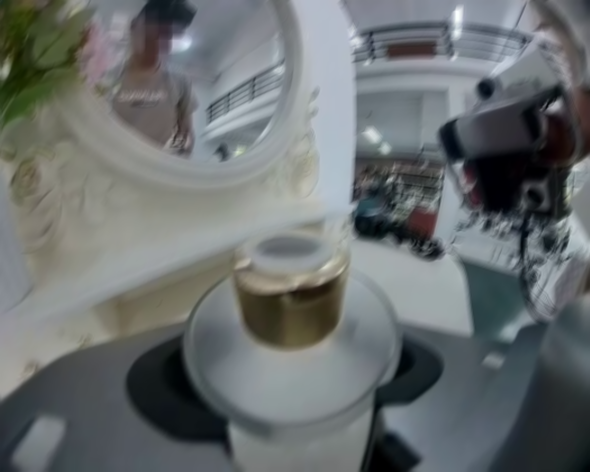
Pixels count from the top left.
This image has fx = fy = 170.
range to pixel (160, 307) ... 18.3 centimeters
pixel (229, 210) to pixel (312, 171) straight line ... 26.4 centimeters
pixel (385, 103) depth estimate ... 222.4 centimeters
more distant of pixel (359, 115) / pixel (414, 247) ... pixel (359, 115)
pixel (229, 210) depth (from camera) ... 29.4 centimeters
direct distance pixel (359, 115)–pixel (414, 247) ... 376.2 centimeters
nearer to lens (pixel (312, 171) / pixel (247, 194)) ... pixel (247, 194)
